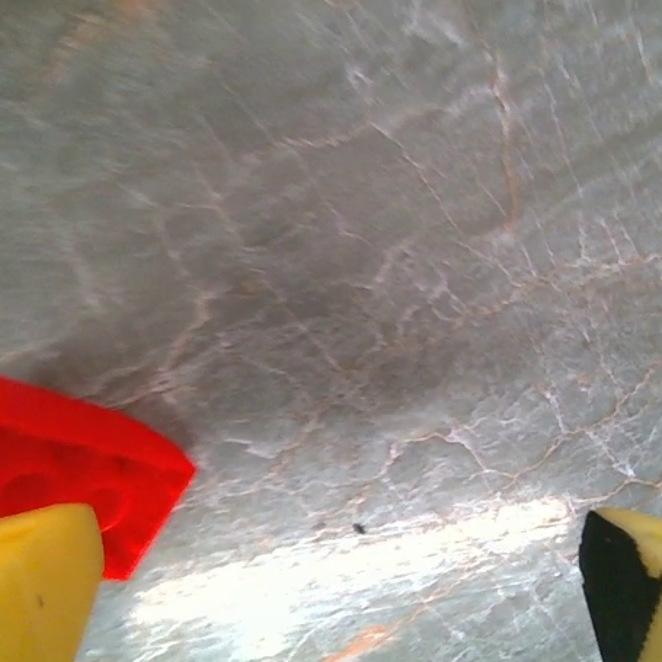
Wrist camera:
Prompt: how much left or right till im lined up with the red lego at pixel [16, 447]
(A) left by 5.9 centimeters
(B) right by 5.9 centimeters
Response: (A) left by 5.9 centimeters

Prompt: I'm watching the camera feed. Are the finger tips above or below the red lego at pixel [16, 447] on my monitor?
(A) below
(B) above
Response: (A) below

